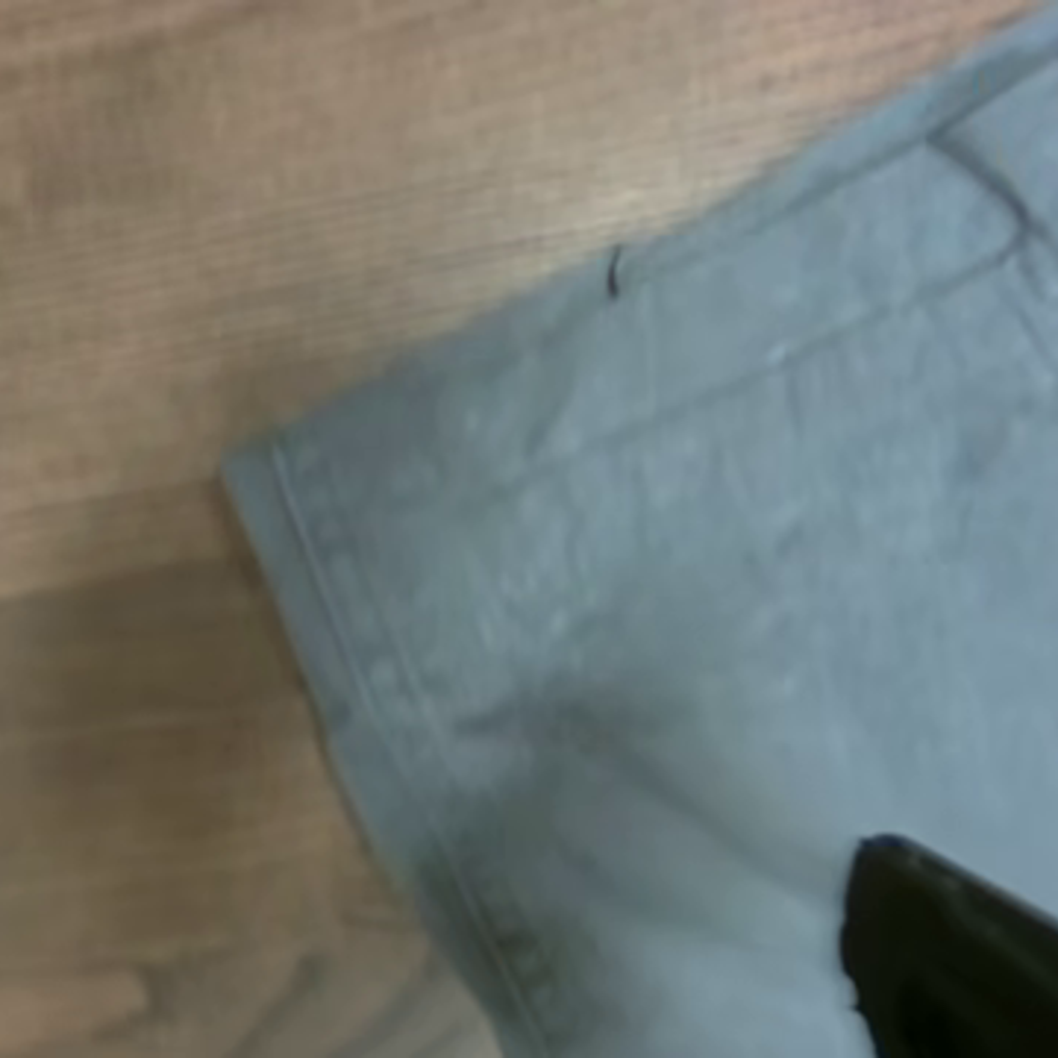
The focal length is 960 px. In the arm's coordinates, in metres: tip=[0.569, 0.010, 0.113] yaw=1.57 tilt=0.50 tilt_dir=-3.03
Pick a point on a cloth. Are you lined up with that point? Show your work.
Cloth: pixel (815, 548)
Spot straight below the gripper: (441, 708)
Error right in the image ≈ 0.080 m
Error up in the image ≈ 0.035 m
Image right, in the arm's axes = (cos(yaw), sin(yaw)) = (cos(1.57), sin(1.57)) = (0.001, 1.000)
Image up, in the arm's axes = (-sin(yaw), cos(yaw)) = (-1.000, 0.001)
Move = error right · image right + error up · image up = 0.080 · (0.001, 1.000) + 0.035 · (-1.000, 0.001) = (-0.035, 0.080) m
Target = tip + move = (0.569, 0.010) + (-0.035, 0.080) = (0.534, 0.090) m
Length of the move = √((-0.035)² + 0.080²) = 0.087 m
Lined up (within 0.02 m)? 0.087 ≥ 0.02, so no
